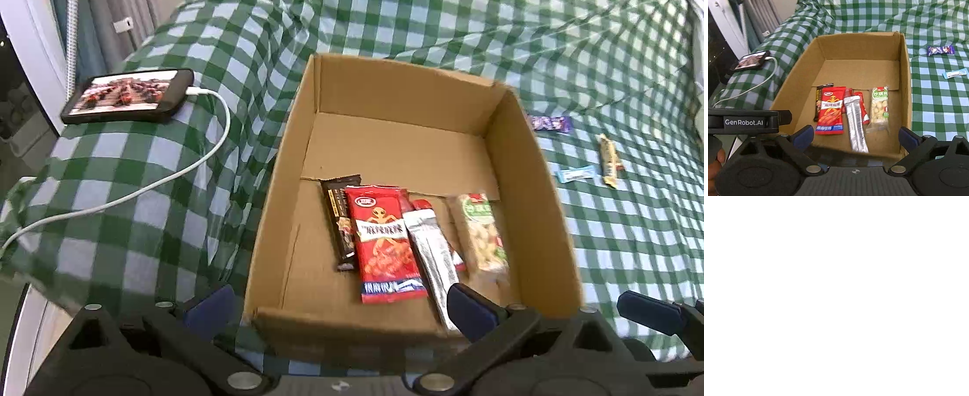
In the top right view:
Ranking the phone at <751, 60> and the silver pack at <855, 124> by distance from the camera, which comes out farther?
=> the phone
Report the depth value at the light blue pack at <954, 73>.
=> 0.382 m
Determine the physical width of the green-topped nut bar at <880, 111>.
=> 0.038 m
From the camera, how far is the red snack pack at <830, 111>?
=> 0.328 m
